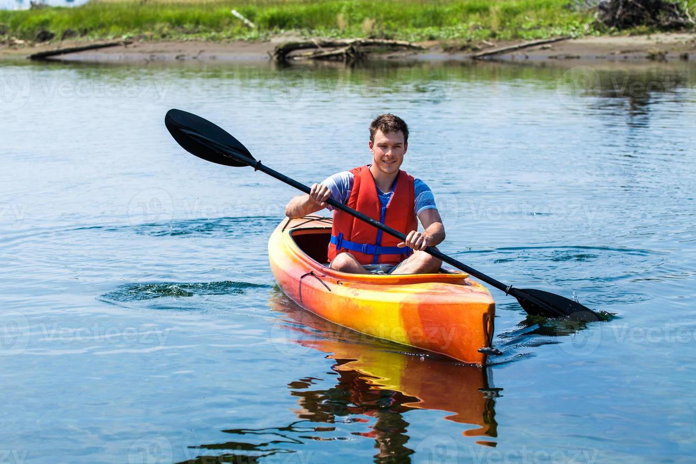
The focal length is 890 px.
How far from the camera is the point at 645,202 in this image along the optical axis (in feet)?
28.7

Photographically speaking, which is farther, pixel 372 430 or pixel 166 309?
pixel 166 309

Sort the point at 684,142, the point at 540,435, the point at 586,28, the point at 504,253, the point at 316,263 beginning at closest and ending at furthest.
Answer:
the point at 540,435, the point at 316,263, the point at 504,253, the point at 684,142, the point at 586,28

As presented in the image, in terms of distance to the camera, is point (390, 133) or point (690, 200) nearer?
point (390, 133)

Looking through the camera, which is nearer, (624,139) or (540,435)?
(540,435)

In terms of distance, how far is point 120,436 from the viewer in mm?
3996

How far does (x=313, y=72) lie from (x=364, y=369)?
18778 mm

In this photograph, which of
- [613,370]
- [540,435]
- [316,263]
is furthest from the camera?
[316,263]

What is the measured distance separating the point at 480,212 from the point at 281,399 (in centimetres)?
459

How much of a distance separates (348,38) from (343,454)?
23.7 m

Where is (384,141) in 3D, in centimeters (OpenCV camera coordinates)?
(22, -54, 527)

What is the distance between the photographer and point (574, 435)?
3957mm

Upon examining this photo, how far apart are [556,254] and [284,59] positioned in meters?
19.4

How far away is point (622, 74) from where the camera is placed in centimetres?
2046

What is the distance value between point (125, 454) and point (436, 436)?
1.37 meters

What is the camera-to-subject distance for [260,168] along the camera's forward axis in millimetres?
5640

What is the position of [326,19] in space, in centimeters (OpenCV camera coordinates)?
(-71, -695, 2893)

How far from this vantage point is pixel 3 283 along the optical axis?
6348 mm

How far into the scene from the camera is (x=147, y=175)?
10.3 metres

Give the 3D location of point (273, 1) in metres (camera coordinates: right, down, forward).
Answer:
(-2.68, -8.25, 31.62)

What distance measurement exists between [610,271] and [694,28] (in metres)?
19.9

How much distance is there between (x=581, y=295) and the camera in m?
6.18

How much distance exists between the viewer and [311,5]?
96.0ft
